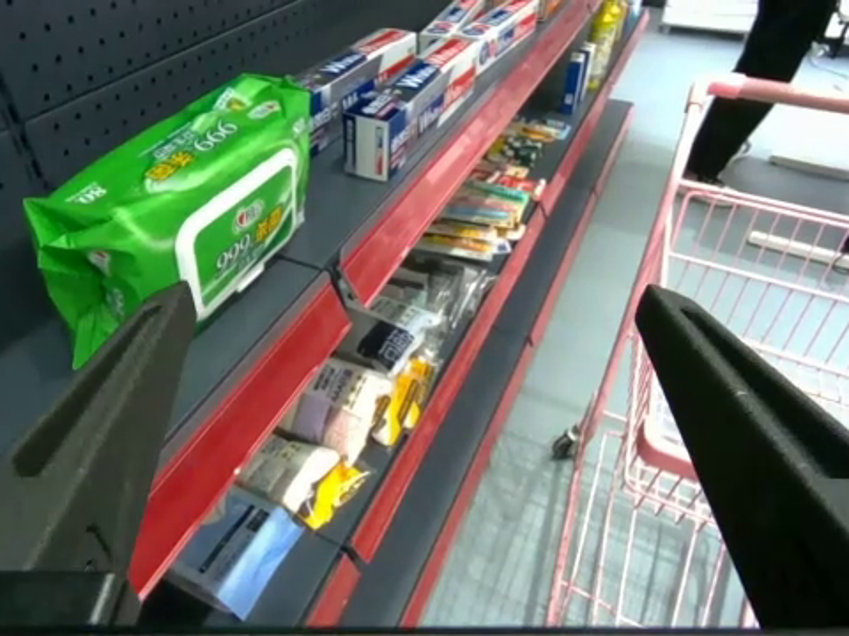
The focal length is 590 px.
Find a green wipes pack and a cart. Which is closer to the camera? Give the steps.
Green wipes pack: pixel (177, 211), depth ~ 31.3 cm
Cart: pixel (814, 258), depth ~ 189.3 cm
Compare the depths: 31.3 < 189.3
Closer to the camera: green wipes pack
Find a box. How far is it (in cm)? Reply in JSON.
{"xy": [402, 112], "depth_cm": 49.4}
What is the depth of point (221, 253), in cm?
35.2
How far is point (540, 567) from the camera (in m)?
1.19
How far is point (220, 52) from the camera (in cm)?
71.8
